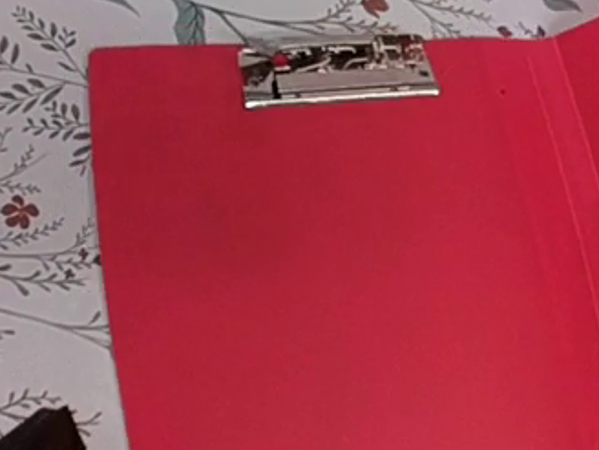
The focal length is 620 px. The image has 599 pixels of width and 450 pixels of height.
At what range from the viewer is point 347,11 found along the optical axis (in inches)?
11.88

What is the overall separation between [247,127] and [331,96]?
0.044m

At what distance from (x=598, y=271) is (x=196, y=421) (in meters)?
0.214

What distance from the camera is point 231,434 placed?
0.240m

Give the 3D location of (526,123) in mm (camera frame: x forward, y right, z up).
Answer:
(314, 122, 52)

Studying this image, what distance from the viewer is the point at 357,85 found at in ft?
0.959

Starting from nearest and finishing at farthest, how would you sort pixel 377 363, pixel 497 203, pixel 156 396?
pixel 156 396
pixel 377 363
pixel 497 203

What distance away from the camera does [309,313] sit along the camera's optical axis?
0.261 metres

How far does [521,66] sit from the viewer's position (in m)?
0.323

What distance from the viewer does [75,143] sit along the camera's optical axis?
25.1 cm

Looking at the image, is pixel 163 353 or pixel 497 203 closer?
pixel 163 353

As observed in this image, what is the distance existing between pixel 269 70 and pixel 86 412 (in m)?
0.170

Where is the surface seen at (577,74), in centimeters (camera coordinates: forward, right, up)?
(32.7, 16.1, 8.4)

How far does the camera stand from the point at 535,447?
27.0 centimetres

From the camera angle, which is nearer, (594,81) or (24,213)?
(24,213)

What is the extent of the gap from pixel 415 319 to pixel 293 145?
9.5 centimetres

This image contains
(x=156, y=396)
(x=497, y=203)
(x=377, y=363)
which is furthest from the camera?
(x=497, y=203)

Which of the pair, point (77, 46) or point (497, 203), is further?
point (497, 203)

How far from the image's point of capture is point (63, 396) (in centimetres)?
22.8

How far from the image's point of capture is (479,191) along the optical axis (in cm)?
29.6

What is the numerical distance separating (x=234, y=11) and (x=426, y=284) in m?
0.156

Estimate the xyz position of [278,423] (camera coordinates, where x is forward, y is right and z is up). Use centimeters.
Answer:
(24.6, -0.9, -8.1)

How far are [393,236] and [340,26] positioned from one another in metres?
0.108
